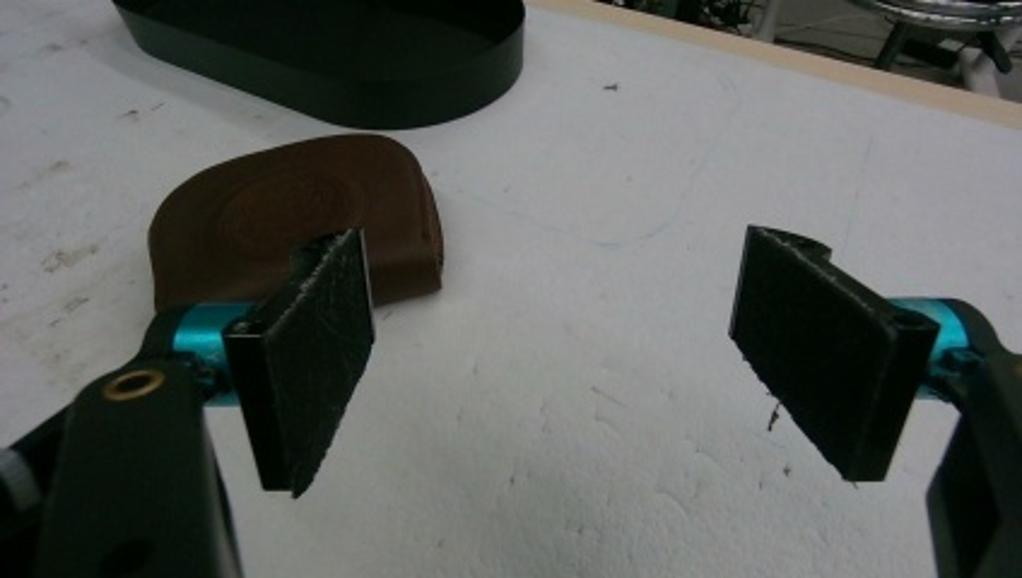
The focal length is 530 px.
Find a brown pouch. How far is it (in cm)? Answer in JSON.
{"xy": [316, 186], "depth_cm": 20.8}
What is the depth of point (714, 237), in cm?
22.9
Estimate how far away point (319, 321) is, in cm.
8.9
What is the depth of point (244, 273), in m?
0.180
